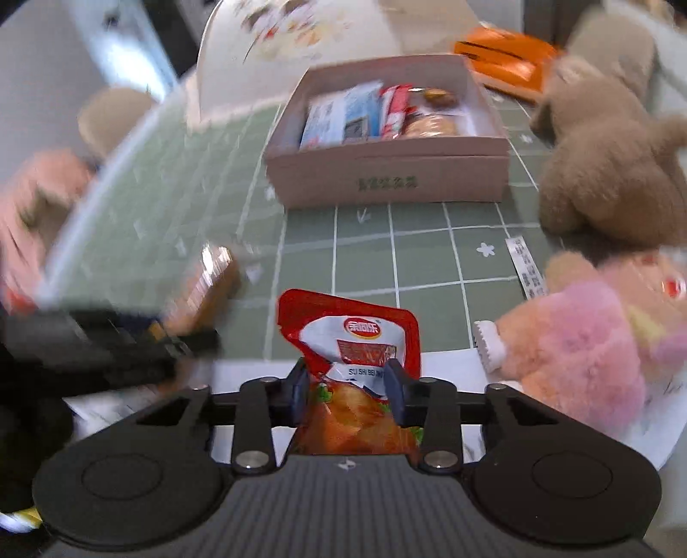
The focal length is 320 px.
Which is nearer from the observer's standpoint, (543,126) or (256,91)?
(543,126)

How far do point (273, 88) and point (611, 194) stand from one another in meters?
0.482

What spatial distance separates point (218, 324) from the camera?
9.45 inches

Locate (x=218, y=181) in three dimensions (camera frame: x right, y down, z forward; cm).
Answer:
(-15.0, -12.6, 34.1)

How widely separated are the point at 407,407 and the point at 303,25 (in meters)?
0.540

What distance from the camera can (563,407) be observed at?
0.132 m

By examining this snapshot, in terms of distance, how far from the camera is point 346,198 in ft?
0.895

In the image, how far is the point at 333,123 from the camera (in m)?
0.289

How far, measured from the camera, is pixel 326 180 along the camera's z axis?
10.13 inches

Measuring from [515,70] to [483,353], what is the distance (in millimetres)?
365

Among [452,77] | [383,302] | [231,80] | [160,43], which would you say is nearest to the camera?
[383,302]

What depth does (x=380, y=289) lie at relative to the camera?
8.98 inches

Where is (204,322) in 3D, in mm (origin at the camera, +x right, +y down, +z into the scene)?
(-109, 26, 229)

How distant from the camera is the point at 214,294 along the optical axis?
0.237 meters

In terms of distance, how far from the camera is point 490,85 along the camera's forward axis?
341 millimetres

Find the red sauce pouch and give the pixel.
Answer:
[352, 342]

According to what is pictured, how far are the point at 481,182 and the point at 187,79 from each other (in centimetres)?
88.4

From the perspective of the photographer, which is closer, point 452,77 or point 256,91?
point 452,77
